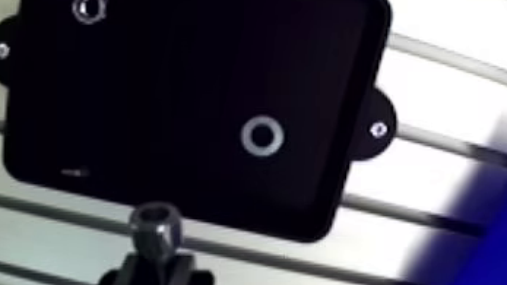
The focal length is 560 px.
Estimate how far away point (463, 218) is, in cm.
34.2
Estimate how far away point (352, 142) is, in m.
0.302
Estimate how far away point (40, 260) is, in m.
0.353
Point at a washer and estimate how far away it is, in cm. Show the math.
Pixel: (262, 120)
Endpoints: (241, 136), (284, 136)
Span in pixels = 284 - 241 = 43 px
Physical span ~ 2.4 cm
Distance from the camera = focal length * physical span / span in pixels = 560 * 2.4 / 43 = 31.3 cm
